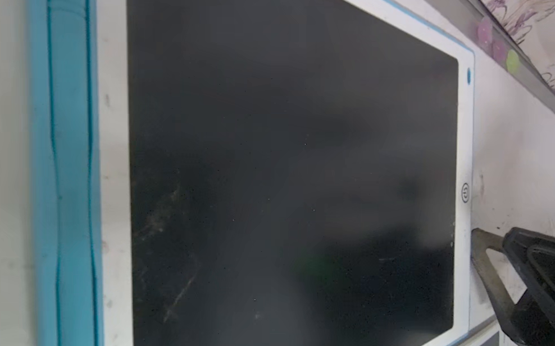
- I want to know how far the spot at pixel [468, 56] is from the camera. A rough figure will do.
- Maybe 12 inches.
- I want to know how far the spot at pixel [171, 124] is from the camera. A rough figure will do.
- Maybe 5 inches.
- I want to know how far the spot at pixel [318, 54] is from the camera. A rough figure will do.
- Maybe 7 inches.
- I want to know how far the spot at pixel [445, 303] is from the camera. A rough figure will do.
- Maybe 10 inches.
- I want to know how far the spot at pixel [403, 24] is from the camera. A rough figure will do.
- Maybe 9 inches.
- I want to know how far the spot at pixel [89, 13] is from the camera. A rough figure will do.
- Maybe 4 inches.
